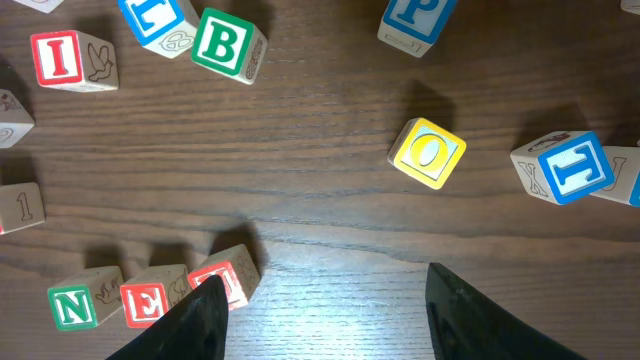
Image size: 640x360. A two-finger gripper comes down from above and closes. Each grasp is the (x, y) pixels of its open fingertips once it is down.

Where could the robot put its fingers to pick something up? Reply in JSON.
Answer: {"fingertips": [[381, 129], [457, 173]]}

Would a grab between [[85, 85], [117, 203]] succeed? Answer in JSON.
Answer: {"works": false, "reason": "finger_hits_object"}

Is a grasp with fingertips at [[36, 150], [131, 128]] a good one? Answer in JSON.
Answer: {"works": false, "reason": "misses"}

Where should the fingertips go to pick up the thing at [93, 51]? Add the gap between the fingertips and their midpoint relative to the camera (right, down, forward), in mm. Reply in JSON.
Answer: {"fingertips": [[34, 70], [143, 62]], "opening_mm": 78, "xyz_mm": [-148, -73, 209]}

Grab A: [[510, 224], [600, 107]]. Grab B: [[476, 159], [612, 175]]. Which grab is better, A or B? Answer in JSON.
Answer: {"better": "A", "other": "blocked"}

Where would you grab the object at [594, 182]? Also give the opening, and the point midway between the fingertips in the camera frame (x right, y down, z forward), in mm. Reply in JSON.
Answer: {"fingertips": [[537, 106], [548, 220]], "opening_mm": 69, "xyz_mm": [134, -8, 190]}

